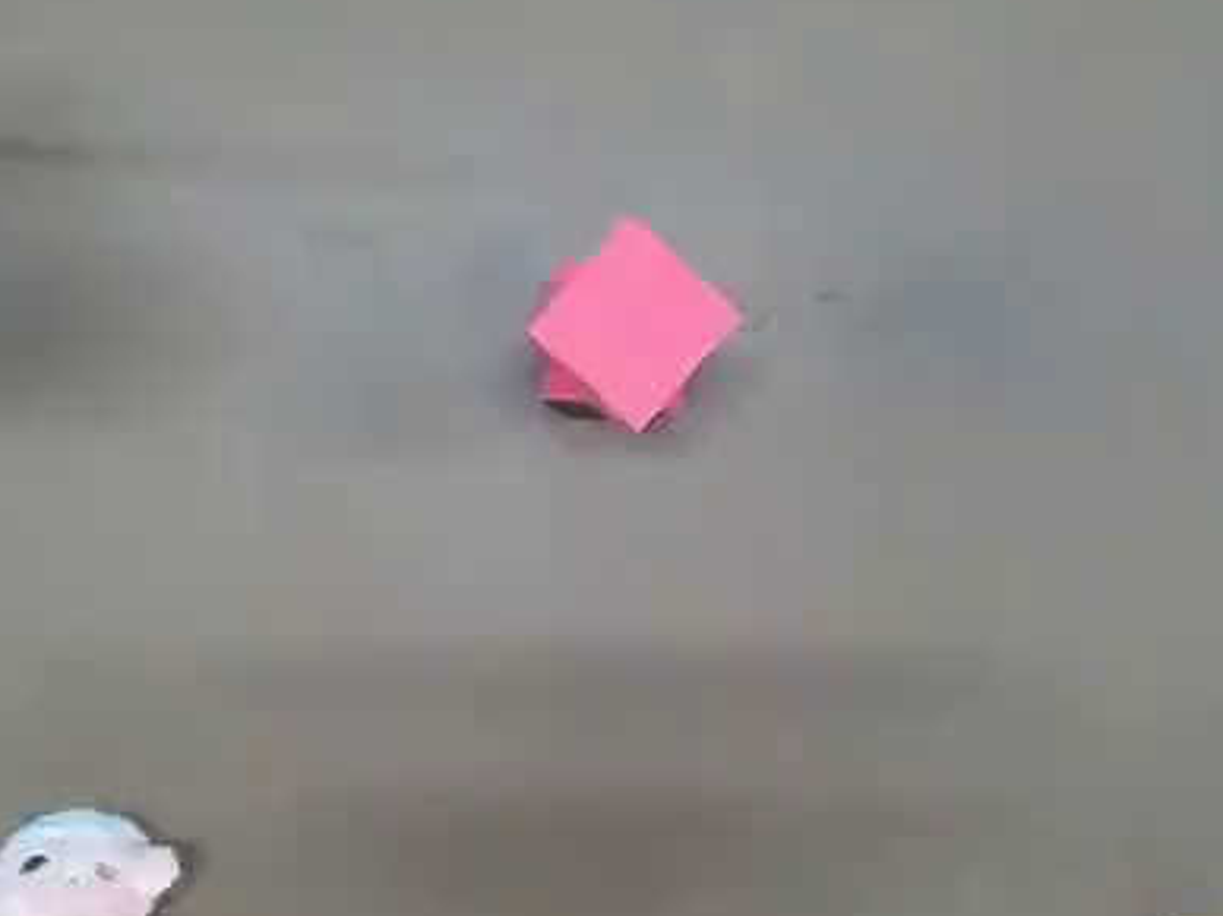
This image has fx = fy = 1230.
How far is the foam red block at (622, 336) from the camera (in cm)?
47.6
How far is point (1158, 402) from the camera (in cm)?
59.5
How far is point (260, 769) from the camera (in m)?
0.632
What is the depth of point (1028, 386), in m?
0.595
